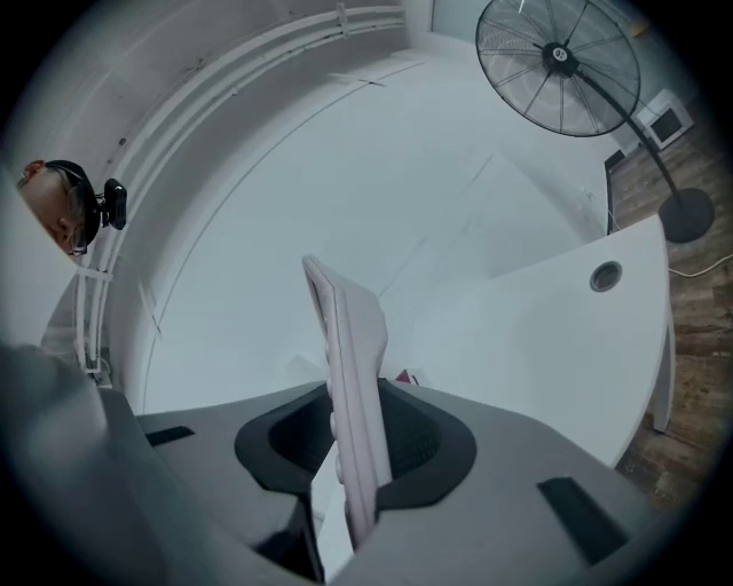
Does the spot at (454,267) fall at a range of less than 500 millimeters from the camera?
No.
Depth to the spot at (386,219), please. No need to be exact. Tell me briefly.
About 677 millimeters from the camera.
So how far away from us is the spot at (278,331) in this picture? No need to be exact. Tell me briefly.
672 millimeters from the camera.
Quick one: the spot at (245,158) or the spot at (411,144), which is farther out from the camera? Tell me briefly.
The spot at (245,158) is the farther one.
Give me the depth of the spot at (402,189). No need to be exact. Tell me briefly.
Roughly 682 millimeters.
From this vantage point, how far off is the spot at (467,160)? No need to be exact. Tell me briefly.
Its depth is about 659 millimeters.
